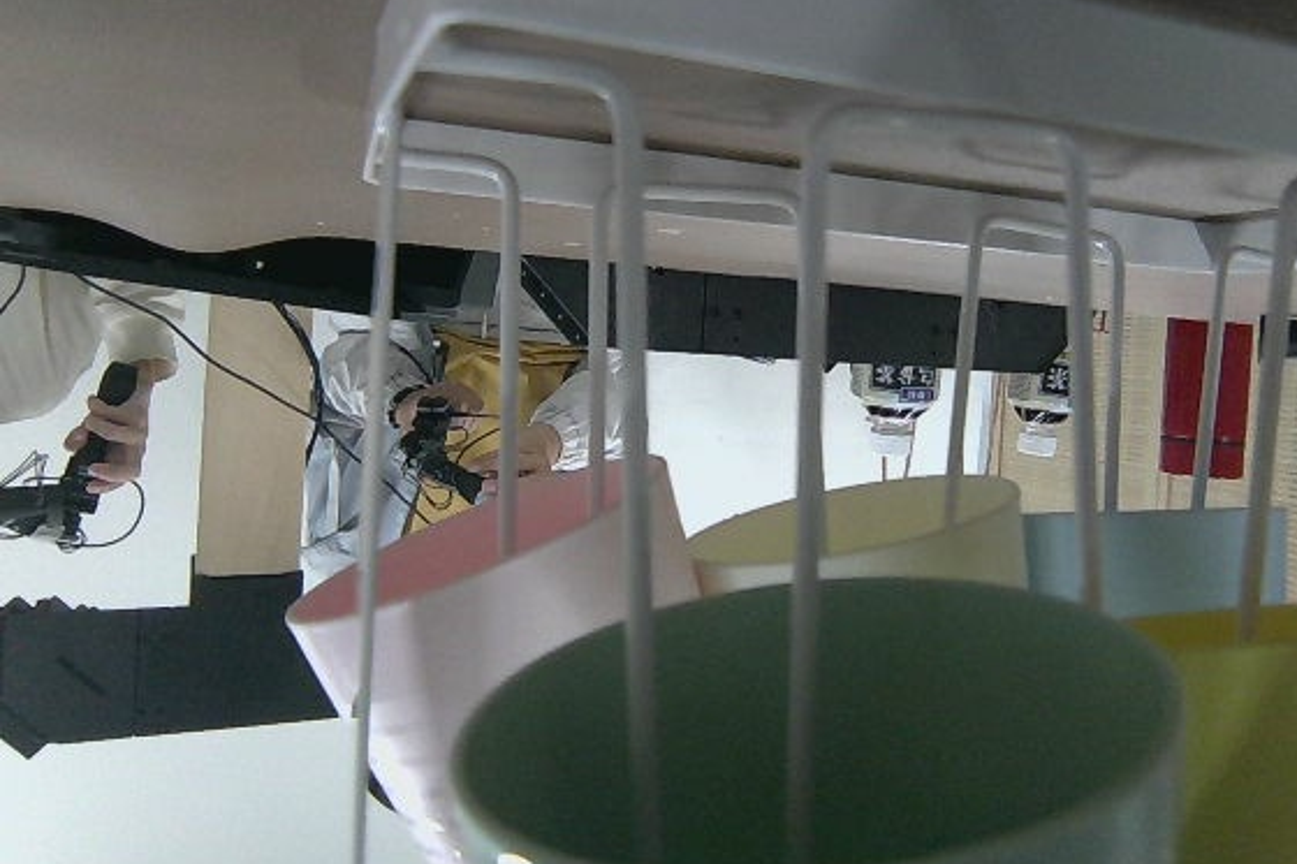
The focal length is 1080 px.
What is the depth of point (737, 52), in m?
0.105
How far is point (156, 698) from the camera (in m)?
1.015
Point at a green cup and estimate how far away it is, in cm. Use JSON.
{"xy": [997, 763], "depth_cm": 13.6}
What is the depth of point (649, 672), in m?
0.125
